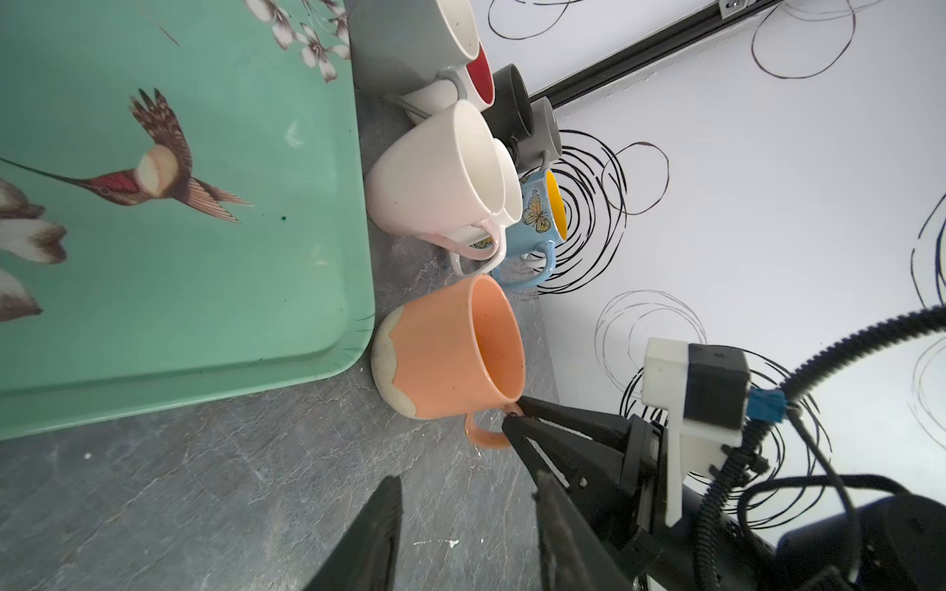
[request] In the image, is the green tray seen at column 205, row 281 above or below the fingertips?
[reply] Above.
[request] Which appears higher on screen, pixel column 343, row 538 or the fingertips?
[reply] The fingertips.
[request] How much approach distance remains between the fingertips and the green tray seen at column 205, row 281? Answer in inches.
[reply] 3.5 inches.
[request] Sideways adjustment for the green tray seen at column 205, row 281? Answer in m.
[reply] 0.133 metres left.
